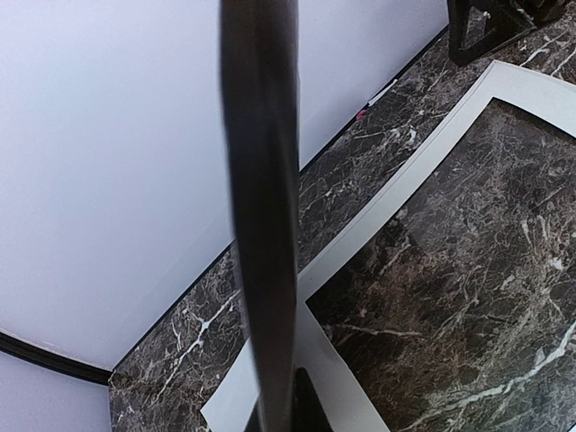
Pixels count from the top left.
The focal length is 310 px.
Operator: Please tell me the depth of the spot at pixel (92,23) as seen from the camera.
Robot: Looks like 10.4 inches.
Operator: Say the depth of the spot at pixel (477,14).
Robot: Estimated at 13.8 inches.
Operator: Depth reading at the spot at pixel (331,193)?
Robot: About 15.1 inches from the camera.
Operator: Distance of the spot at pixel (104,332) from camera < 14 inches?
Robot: Nope
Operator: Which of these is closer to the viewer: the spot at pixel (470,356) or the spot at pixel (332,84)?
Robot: Closer: the spot at pixel (470,356)
